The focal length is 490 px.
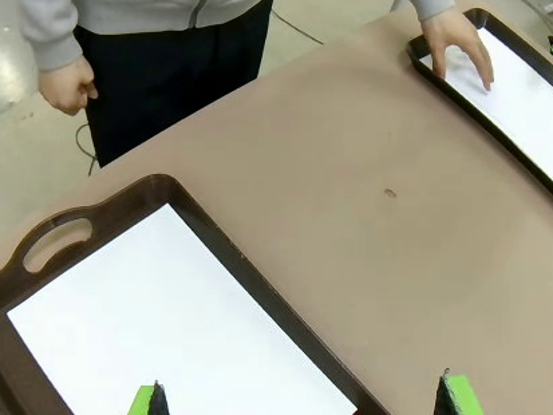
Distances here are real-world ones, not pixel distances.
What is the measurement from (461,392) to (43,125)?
178.2 cm

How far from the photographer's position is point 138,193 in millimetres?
509

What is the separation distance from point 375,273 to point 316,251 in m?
0.071

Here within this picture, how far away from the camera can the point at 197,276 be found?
0.487 meters

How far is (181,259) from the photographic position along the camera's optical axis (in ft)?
1.622

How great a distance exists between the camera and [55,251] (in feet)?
1.555

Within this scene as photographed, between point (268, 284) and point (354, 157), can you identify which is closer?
point (268, 284)

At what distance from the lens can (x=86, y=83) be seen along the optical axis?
1.990ft

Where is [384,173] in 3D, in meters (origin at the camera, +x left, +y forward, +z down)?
(-0.138, 0.606, -0.045)

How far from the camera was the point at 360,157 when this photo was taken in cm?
61.2

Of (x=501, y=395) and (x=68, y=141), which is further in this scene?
(x=68, y=141)

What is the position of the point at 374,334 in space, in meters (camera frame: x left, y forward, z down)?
(-0.104, 0.494, 0.134)

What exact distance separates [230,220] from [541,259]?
1.365 feet

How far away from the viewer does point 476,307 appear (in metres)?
0.531

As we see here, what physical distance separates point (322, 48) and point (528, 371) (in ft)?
1.751

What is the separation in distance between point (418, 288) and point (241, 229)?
0.212m

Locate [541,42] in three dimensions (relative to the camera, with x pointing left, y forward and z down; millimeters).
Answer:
(-1545, 2444, -1003)

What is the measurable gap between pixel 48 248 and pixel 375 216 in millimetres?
374

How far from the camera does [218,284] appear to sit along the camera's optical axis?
487 millimetres

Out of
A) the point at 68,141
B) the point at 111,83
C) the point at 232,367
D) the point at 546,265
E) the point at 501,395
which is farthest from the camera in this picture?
the point at 68,141

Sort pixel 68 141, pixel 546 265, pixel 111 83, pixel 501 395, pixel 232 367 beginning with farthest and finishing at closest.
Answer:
pixel 68 141, pixel 111 83, pixel 546 265, pixel 501 395, pixel 232 367

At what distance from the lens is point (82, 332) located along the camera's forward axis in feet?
1.430

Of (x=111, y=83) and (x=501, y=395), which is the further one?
(x=111, y=83)
